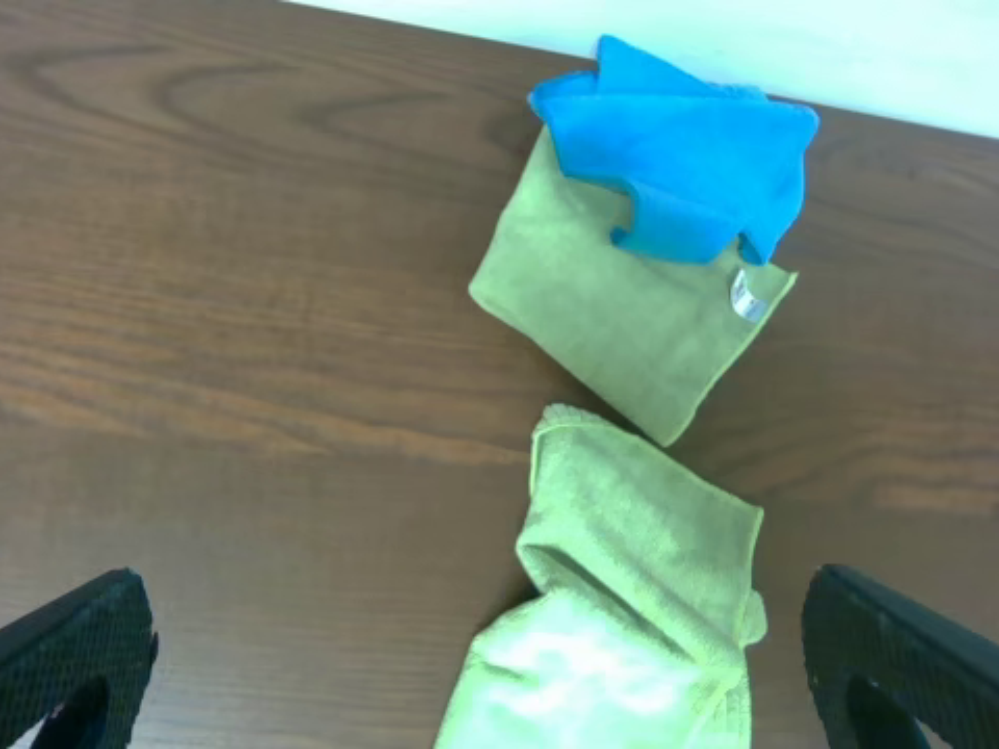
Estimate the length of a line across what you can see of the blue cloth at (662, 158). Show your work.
Real span ≈ 20.6 cm
Edge pixels: (537, 113), (799, 208)
Apparent span = √((799 - 537)² + (208 - 113)²) = 279 px
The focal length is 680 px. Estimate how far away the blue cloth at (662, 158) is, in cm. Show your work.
Distance = focal length · real span / apparent span = 680 · 20.6 / 279 = 50.2 cm
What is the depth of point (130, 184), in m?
0.444
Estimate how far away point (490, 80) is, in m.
0.528
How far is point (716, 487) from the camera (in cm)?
43.7
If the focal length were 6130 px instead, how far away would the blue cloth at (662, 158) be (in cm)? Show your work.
Distance = focal length · real span / apparent span = 6130 · 20.6 / 279 = 452.6 cm
